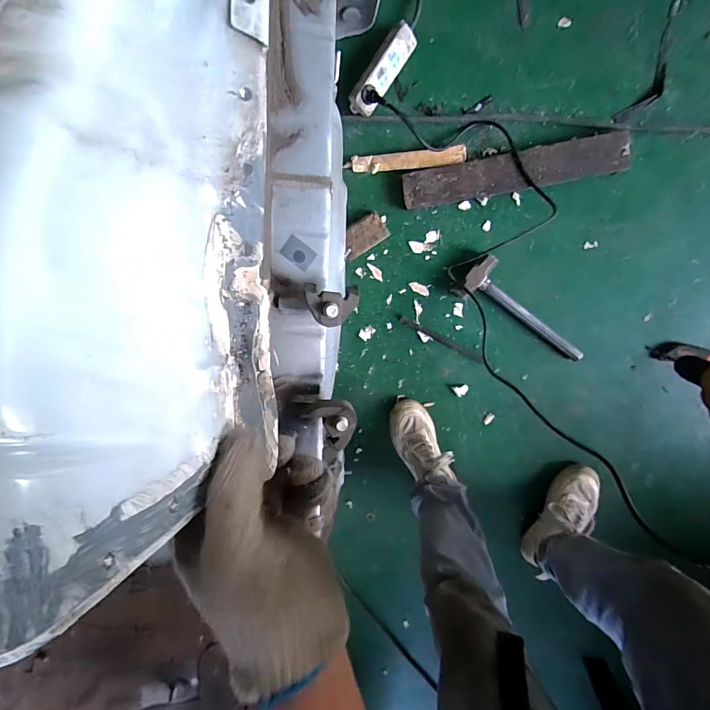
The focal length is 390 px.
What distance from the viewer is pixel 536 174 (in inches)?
32.77

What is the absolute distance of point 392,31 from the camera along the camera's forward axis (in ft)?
2.644

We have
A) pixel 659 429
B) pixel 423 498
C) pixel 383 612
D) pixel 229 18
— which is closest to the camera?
pixel 229 18

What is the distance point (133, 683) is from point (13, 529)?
513 mm

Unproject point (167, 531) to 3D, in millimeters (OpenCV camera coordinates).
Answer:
(-89, 84, 187)

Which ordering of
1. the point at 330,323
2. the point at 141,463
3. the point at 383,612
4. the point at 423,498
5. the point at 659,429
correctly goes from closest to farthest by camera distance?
the point at 141,463
the point at 330,323
the point at 423,498
the point at 659,429
the point at 383,612

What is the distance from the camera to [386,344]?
36.85 inches

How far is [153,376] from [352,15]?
509 millimetres

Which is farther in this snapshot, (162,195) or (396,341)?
(396,341)

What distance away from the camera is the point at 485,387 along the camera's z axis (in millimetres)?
919

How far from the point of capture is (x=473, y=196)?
857mm

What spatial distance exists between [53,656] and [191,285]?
0.535 m

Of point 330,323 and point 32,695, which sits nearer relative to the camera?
point 330,323

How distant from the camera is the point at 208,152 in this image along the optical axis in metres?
0.208

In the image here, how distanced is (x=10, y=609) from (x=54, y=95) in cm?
16.9

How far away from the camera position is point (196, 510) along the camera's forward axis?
209 millimetres

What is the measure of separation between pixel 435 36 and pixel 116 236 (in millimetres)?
964

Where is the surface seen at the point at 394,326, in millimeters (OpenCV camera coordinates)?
(93, -68, 926)

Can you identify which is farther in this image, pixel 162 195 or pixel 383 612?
pixel 383 612

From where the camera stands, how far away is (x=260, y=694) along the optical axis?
18.9 centimetres

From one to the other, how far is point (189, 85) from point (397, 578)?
113.4 cm

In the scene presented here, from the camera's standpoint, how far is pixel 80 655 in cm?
46.2

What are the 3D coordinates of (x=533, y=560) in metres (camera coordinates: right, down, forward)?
(0.412, 0.475, 0.910)
